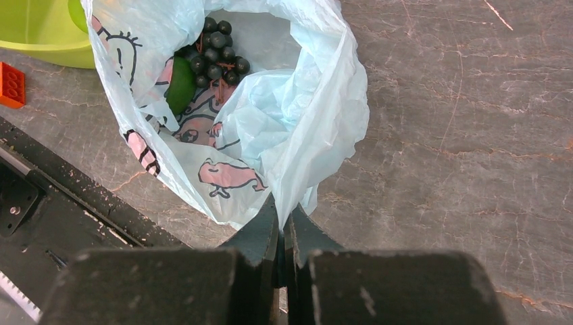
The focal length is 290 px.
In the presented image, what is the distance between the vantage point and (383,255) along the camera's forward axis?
0.033 meters

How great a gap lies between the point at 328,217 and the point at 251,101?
0.138 meters

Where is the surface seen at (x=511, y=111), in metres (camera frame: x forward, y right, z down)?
(0.285, 0.224, -0.052)

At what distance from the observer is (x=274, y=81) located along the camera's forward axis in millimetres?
278

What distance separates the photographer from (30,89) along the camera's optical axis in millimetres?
449

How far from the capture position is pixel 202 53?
0.317 metres

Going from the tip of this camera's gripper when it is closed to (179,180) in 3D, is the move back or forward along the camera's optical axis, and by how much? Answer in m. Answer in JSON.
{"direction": "forward", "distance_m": 0.059}

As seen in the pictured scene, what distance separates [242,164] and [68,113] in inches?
13.17

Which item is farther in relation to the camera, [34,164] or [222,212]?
[34,164]

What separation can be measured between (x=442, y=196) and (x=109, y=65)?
1.003ft

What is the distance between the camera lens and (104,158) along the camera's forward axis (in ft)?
1.248

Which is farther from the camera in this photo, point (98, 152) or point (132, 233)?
point (98, 152)

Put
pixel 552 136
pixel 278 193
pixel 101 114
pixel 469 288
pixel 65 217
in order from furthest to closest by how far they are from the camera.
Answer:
pixel 101 114
pixel 65 217
pixel 552 136
pixel 278 193
pixel 469 288

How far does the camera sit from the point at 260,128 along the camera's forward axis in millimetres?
268

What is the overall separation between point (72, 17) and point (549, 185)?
0.614 m

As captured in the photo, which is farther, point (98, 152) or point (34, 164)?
point (34, 164)

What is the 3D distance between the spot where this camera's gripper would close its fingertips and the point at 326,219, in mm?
158

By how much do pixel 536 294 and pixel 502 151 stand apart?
0.126 metres

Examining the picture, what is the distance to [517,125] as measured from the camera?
281 millimetres

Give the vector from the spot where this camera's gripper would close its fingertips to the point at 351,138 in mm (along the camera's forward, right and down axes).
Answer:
(6, 37, -31)

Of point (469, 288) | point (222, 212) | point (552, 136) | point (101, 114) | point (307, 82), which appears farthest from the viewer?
point (101, 114)

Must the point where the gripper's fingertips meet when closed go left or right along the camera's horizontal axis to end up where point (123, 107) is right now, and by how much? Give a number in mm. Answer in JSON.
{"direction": "left", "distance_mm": 118}

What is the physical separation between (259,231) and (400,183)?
233 mm

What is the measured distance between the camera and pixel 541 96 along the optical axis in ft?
0.929

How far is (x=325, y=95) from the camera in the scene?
13.7cm

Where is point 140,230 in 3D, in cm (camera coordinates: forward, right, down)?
(34.3, -17.1, 7.9)

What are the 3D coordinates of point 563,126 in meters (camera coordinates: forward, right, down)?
(0.271, 0.261, -0.034)
